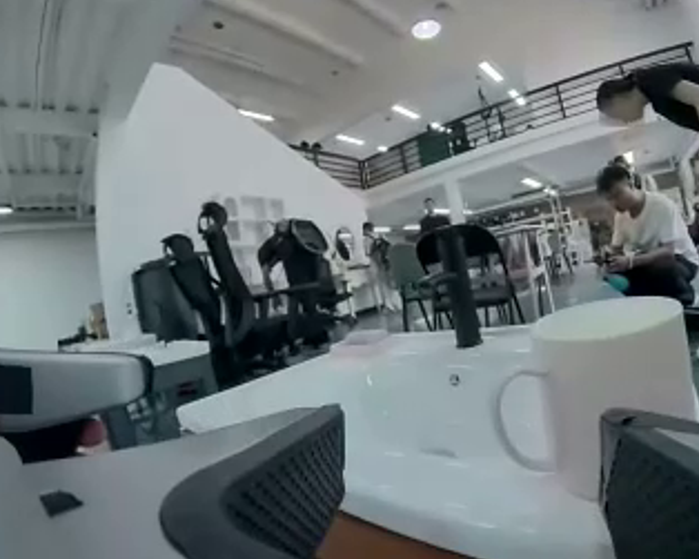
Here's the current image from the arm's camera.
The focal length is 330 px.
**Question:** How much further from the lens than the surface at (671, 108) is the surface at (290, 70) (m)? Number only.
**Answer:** 6.41

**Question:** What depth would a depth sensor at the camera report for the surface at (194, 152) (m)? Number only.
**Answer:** 3.74

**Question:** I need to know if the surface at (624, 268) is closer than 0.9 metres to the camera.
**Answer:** No

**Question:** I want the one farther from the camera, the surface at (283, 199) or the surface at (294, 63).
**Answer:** surface at (294, 63)

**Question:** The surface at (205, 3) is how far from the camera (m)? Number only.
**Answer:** 5.02

